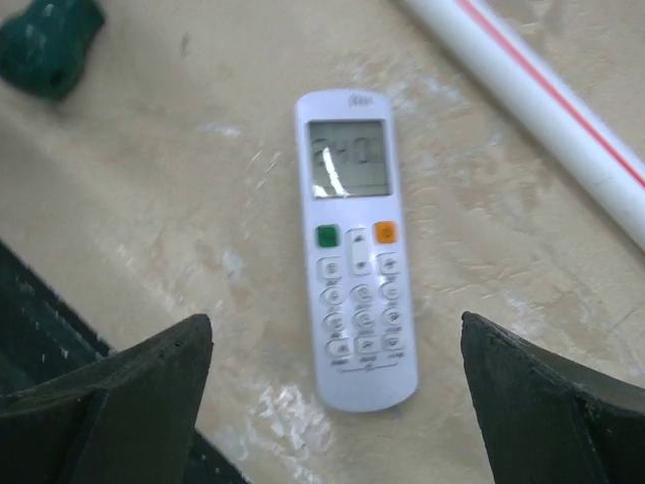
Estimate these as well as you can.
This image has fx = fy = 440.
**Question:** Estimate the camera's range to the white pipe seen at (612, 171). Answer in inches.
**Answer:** 7.3

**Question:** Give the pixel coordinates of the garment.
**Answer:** not visible

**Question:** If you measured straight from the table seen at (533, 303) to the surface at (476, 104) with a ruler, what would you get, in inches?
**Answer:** 4.0

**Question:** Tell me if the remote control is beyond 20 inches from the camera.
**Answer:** no

